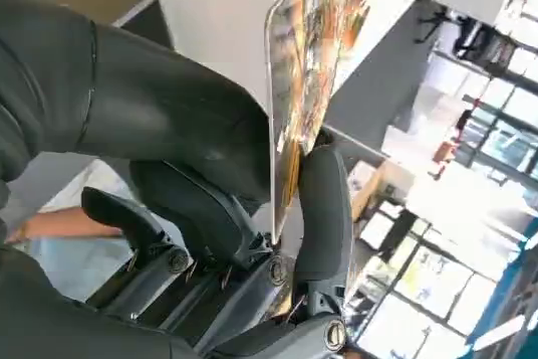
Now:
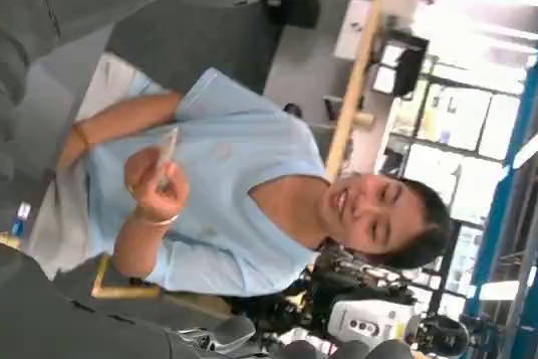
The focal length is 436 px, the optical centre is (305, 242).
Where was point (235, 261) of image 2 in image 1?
out of view
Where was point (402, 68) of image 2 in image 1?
[393, 227]
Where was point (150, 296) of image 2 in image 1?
out of view
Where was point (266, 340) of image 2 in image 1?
out of view
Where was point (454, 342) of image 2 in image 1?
out of view
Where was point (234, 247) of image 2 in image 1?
out of view
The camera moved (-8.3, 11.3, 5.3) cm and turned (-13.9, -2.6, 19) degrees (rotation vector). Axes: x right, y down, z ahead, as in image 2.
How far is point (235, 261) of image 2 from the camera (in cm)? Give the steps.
In image 1: out of view, so can't triangulate
Depth by eye ~ 90.0 cm
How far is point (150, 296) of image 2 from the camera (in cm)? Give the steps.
In image 1: out of view, so can't triangulate
Depth by eye ~ 245.7 cm
